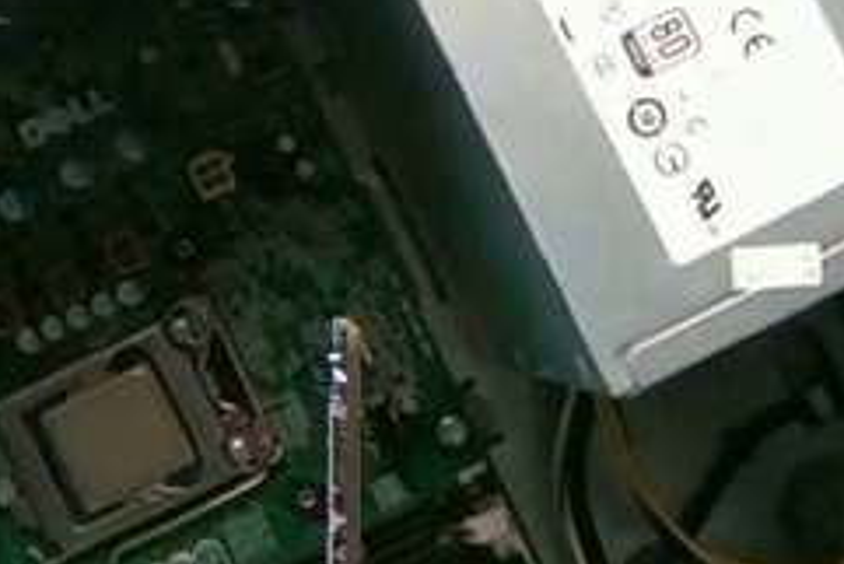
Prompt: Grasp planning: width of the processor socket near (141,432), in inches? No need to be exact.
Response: Maybe 3 in.

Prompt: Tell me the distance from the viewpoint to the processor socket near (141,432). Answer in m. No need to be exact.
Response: The processor socket near (141,432) sits about 0.37 m away.

